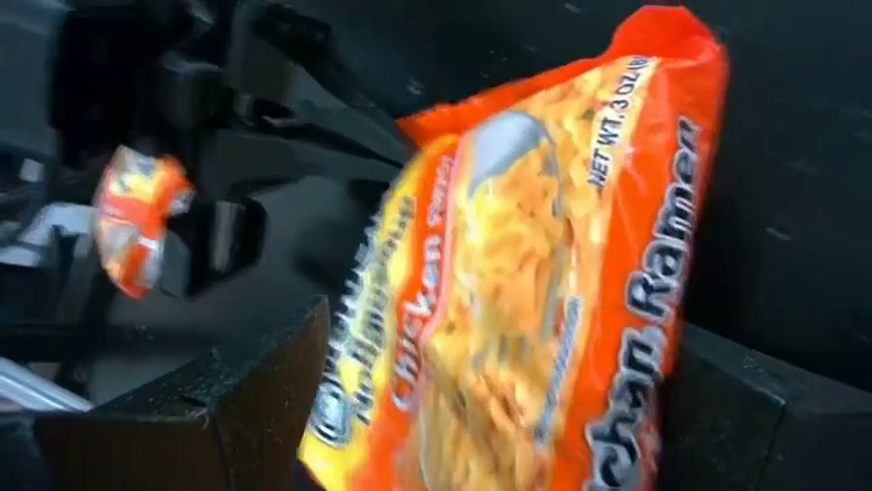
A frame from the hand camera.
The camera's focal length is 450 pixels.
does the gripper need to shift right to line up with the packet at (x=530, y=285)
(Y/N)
Y.
